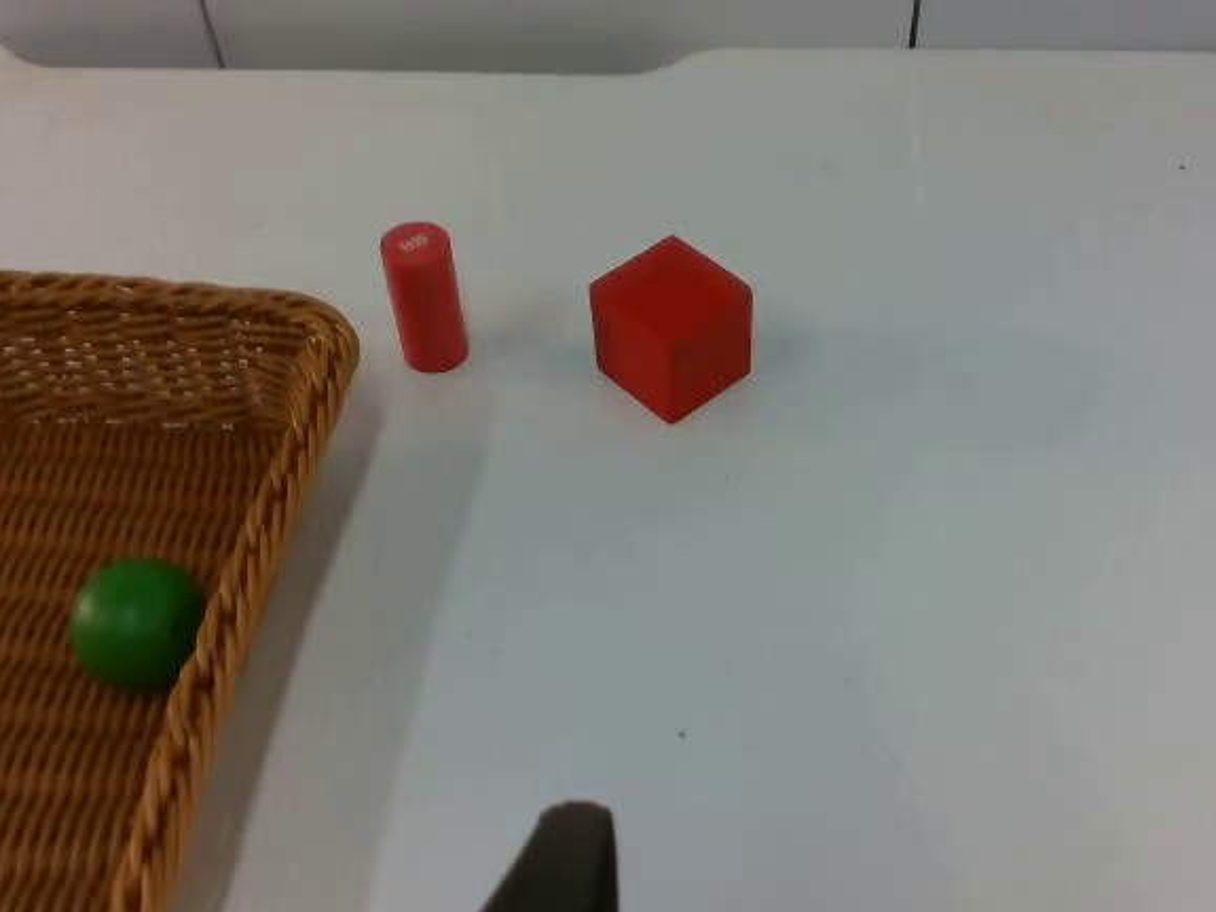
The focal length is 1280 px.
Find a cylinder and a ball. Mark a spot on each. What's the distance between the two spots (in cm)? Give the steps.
Cylinder: at (426, 297), depth ≈ 54.3 cm
Ball: at (138, 618), depth ≈ 42.6 cm
Difference across the image ≈ 14.7 cm
Depth difference = 54.3 − 42.6 = 11.7 cm
Total distance = √(difference across the image² + depth difference²) = √(14.7² + 11.7²) = 18.8 cm
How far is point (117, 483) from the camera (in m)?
0.520
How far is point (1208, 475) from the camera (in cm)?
52.1
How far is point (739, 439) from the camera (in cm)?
54.0
